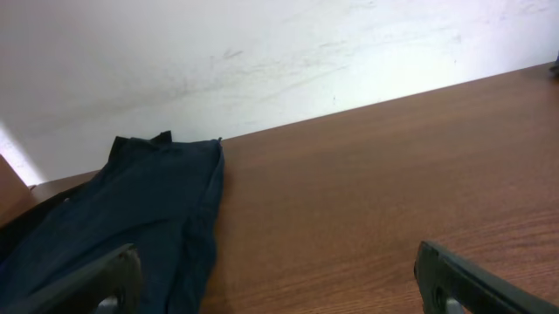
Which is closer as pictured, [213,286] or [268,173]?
[213,286]

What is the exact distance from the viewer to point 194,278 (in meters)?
0.279

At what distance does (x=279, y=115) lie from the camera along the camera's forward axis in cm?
61.9

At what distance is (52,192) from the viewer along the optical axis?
1.972 feet

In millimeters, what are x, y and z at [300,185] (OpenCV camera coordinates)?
(31, 41, 420)

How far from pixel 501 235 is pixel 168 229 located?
347mm

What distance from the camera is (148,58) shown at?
0.542m

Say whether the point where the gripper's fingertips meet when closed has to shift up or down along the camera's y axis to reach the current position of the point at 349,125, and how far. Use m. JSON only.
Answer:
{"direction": "up", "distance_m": 0.098}

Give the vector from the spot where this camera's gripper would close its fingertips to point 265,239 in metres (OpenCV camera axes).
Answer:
(-0.017, 0.065, 0.247)

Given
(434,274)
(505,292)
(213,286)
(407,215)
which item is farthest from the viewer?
(407,215)

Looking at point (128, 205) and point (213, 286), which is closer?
point (213, 286)

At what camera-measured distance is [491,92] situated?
1.789ft

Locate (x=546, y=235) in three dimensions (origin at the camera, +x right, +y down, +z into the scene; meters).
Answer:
(0.253, 0.075, 0.267)

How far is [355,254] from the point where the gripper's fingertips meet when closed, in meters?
0.227

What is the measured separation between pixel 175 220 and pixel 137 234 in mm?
42

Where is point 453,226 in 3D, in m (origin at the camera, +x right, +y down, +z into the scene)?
(0.185, 0.073, 0.299)

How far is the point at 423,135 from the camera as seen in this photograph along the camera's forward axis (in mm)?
466

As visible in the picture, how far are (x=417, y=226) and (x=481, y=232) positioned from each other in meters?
0.059

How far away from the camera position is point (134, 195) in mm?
389

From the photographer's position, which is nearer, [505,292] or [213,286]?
[505,292]

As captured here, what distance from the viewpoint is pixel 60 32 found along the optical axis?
0.511m

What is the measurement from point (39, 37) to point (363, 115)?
0.628 metres

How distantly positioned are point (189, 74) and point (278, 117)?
0.657 feet

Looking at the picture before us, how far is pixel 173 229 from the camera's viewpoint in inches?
12.41

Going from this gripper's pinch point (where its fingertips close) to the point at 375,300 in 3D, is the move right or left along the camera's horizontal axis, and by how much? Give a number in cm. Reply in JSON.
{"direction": "right", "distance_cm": 8.5}

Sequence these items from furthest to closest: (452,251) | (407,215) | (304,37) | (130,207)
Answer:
(304,37), (130,207), (407,215), (452,251)

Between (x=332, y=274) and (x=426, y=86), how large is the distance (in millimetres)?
506
